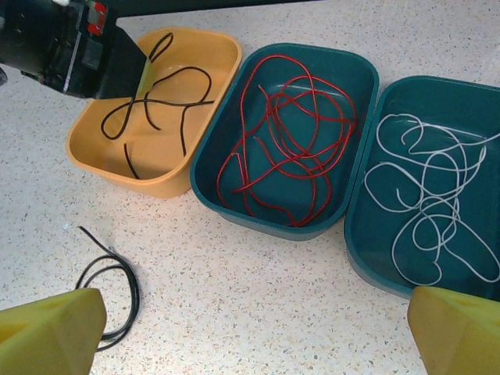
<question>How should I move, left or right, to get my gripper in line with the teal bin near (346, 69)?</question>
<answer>Right</answer>
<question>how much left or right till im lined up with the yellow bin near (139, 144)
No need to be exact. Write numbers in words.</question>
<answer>Left: sixteen centimetres</answer>
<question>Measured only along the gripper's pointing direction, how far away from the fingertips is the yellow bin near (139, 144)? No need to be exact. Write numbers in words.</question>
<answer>Thirty-four centimetres</answer>
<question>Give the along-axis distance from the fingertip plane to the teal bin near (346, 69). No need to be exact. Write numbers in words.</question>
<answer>Thirty-five centimetres</answer>
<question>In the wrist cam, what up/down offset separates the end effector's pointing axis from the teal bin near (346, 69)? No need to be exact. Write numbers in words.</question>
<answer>Up: four centimetres</answer>
